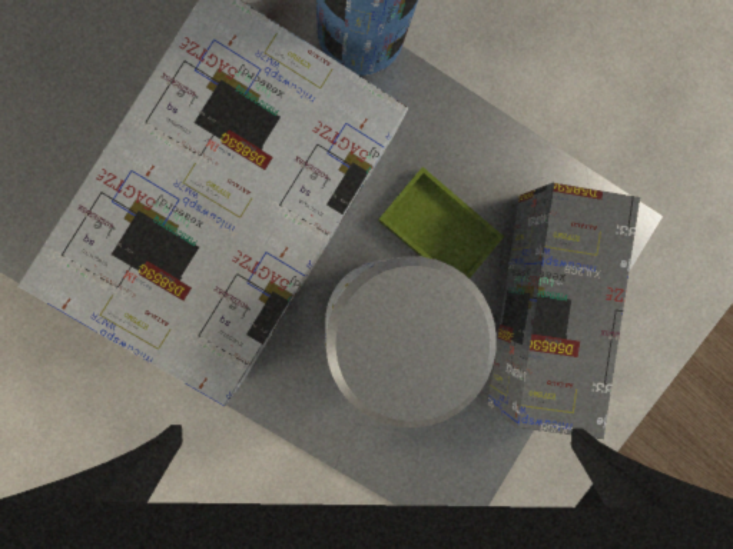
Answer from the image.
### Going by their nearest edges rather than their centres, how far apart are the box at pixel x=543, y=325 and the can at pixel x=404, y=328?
3.5 centimetres

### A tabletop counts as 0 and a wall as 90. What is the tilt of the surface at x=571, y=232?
0°

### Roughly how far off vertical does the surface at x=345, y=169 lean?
90°

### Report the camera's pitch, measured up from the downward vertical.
4°

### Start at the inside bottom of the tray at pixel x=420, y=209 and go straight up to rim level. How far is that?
0.8 centimetres

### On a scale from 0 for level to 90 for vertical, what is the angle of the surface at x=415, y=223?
0°

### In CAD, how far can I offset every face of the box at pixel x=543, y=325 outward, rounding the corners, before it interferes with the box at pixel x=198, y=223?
8.7 centimetres

